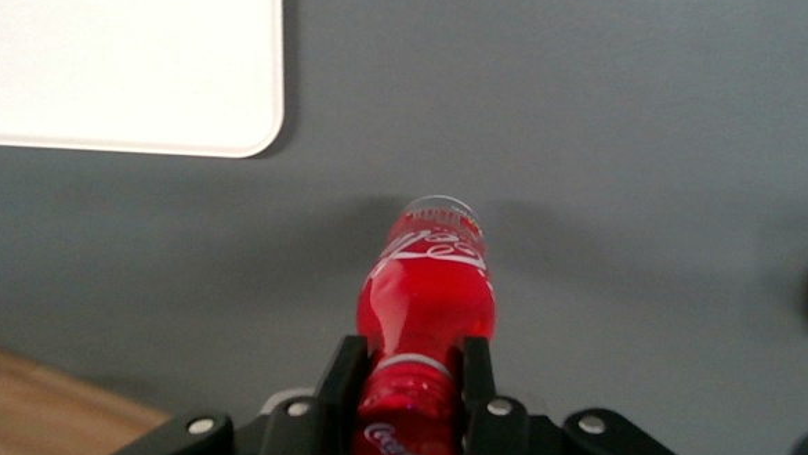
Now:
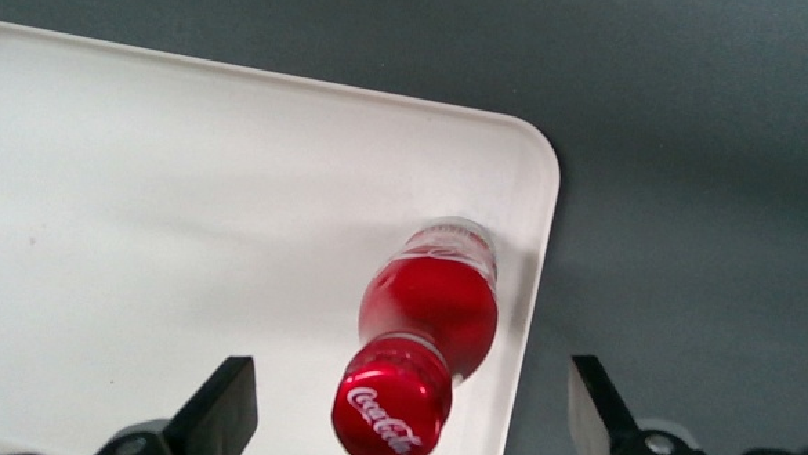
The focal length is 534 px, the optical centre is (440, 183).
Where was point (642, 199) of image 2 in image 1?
out of view
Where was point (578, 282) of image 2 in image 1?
out of view
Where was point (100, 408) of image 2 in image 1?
out of view
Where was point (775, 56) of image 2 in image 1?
out of view
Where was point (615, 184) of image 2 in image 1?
out of view
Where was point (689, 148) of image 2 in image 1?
out of view
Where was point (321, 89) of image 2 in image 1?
out of view
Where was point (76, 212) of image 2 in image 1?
out of view
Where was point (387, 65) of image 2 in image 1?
out of view
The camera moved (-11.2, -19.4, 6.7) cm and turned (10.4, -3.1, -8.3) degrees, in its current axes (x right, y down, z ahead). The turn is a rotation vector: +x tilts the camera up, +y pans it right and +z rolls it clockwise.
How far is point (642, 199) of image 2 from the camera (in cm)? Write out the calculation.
In image 1: out of view, so can't triangulate
Estimated depth ≈ 30.2 cm
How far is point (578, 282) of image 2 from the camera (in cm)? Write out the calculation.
In image 1: out of view, so can't triangulate
Estimated depth ≈ 30.6 cm
